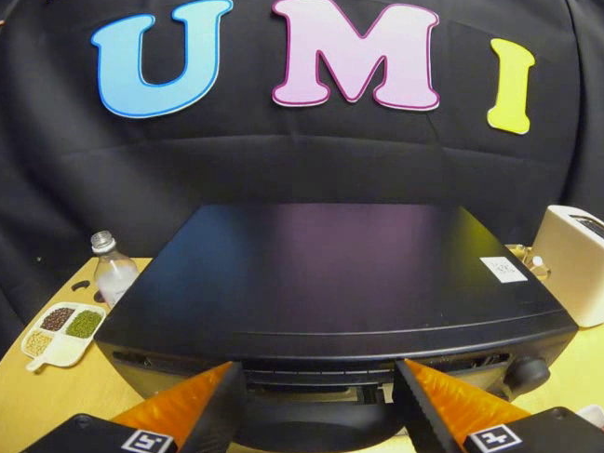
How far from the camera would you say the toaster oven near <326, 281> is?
Close to 0.189 meters.

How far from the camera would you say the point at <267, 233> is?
Close to 0.250 meters.

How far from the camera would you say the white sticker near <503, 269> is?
Close to 0.192 meters.

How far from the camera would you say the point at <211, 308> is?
Close to 0.166 meters.

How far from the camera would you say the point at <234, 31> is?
Close to 0.474 meters.

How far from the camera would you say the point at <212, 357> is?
Close to 0.133 meters.

